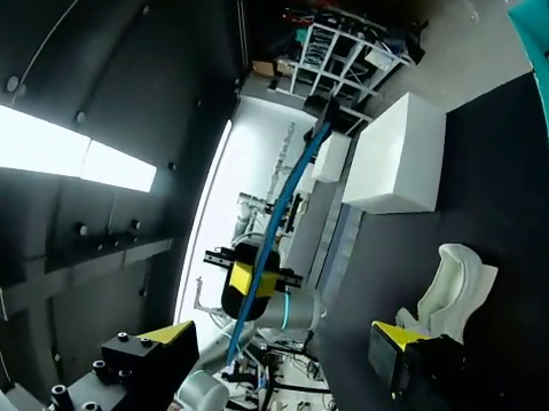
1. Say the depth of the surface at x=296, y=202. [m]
Around 3.831 m.
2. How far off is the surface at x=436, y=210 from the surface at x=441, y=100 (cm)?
193.7 cm
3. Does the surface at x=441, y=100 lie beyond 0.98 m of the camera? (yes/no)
Yes
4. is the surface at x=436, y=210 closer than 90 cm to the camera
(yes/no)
Yes
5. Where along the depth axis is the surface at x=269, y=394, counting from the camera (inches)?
Estimated at 60.9 in.
